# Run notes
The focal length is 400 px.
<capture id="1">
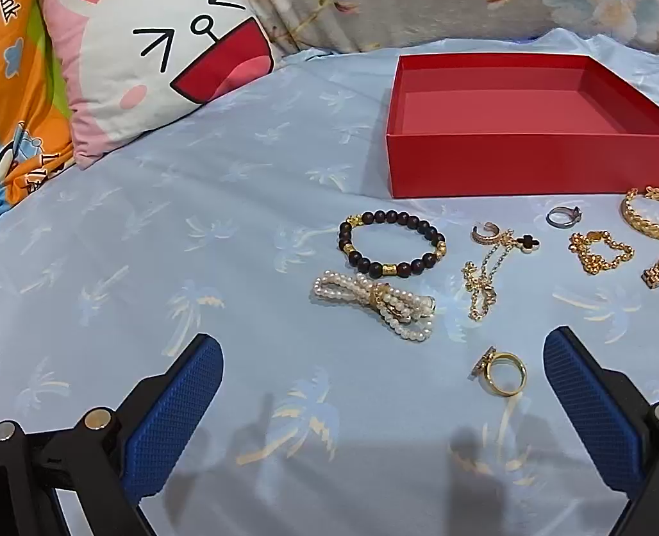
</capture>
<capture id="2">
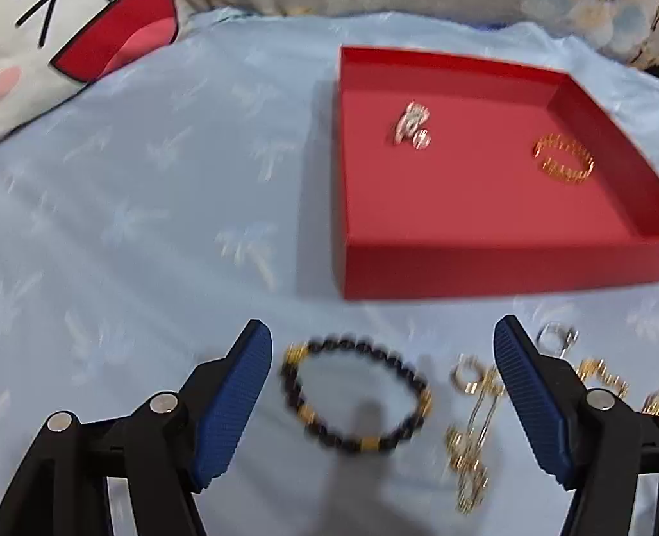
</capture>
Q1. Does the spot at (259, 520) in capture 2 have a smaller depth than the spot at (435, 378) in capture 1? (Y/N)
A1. Y.

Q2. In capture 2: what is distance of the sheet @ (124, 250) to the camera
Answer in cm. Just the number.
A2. 22.5

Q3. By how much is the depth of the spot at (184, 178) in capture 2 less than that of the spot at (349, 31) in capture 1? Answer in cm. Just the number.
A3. 31.6

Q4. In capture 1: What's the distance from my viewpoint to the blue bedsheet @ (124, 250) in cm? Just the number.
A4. 28.4

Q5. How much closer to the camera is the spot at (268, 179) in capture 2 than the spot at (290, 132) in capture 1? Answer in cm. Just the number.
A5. 13.3

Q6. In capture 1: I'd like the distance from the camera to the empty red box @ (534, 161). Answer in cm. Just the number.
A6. 23.3

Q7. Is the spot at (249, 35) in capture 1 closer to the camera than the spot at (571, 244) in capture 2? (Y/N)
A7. N.

